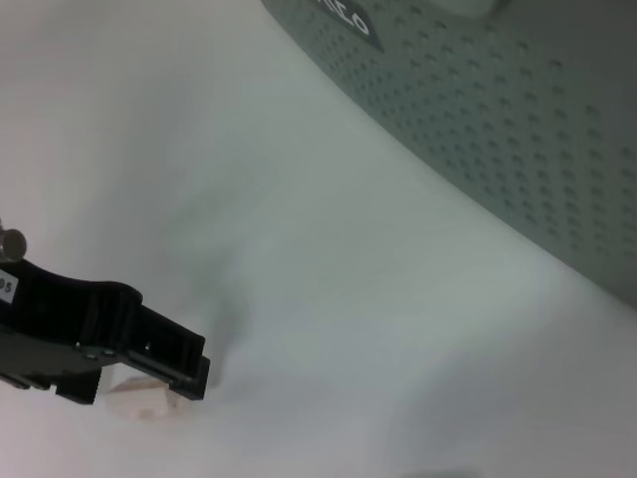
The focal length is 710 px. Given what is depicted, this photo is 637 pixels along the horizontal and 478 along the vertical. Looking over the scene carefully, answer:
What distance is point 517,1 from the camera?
0.159 metres

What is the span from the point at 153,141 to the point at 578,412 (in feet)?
0.879

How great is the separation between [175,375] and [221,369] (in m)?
0.046

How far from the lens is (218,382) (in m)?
0.331

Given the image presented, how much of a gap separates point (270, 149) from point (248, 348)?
0.107 m

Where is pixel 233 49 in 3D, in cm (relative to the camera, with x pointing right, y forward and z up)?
(-4.9, 41.7, 11.0)

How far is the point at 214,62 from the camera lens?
418 millimetres

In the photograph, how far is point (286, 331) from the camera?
0.328 m

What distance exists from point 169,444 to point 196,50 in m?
0.229

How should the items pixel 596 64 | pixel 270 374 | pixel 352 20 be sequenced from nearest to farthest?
pixel 596 64 < pixel 352 20 < pixel 270 374

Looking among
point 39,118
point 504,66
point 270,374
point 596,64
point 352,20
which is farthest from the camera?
point 39,118

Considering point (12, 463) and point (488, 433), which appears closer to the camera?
point (488, 433)

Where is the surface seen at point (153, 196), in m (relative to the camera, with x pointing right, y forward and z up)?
(-0.091, 0.393, 0.023)

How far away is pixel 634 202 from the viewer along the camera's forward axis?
0.194 metres

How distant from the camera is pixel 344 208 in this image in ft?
1.125

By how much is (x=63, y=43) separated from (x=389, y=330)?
314 mm

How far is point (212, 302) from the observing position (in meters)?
0.350

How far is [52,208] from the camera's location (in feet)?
1.379

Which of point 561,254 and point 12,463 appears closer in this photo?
point 561,254

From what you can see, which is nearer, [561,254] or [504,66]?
[504,66]

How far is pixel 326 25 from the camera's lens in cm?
28.6

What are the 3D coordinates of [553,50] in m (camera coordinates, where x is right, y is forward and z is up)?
(0.054, 0.164, 0.043)

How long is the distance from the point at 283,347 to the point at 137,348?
0.079 metres
